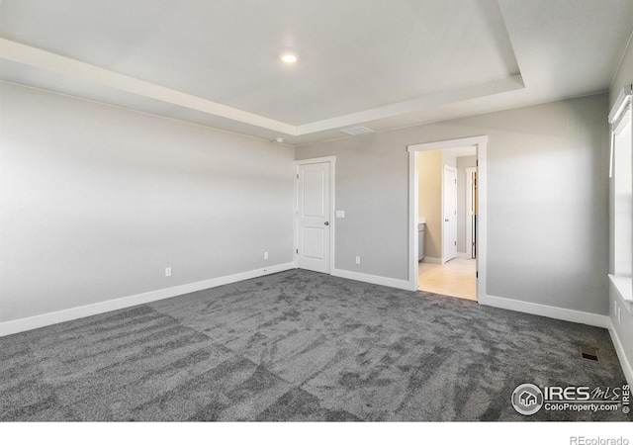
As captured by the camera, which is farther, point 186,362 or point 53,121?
point 53,121

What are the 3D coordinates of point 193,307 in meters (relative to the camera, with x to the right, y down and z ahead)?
(-1.53, 1.05, 3.73)

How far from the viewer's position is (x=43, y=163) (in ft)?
10.3

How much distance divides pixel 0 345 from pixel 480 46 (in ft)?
16.2

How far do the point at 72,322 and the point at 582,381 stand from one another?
464 centimetres

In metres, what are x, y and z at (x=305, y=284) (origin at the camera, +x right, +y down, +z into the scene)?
(-0.18, 0.99, 4.79)

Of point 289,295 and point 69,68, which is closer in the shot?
point 69,68

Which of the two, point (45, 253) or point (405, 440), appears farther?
point (45, 253)

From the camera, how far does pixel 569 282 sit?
329 centimetres

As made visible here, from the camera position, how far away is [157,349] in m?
2.62

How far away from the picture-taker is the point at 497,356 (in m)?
2.50

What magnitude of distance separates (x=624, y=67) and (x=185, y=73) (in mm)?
3799

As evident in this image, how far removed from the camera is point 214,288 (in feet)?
15.0

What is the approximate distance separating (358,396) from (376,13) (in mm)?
2593

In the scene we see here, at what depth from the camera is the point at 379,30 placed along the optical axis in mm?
2273

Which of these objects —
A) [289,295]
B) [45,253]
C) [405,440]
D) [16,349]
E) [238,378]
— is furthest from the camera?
[289,295]

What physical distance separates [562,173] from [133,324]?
491 centimetres

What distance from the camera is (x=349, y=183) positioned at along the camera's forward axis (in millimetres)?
5215

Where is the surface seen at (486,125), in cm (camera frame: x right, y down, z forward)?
(213, -122, 377)

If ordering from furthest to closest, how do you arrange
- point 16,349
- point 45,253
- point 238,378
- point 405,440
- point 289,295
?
point 289,295 > point 45,253 > point 16,349 > point 238,378 > point 405,440

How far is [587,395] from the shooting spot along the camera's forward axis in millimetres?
1984

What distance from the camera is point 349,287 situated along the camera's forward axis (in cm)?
466

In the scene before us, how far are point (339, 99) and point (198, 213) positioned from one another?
8.57ft
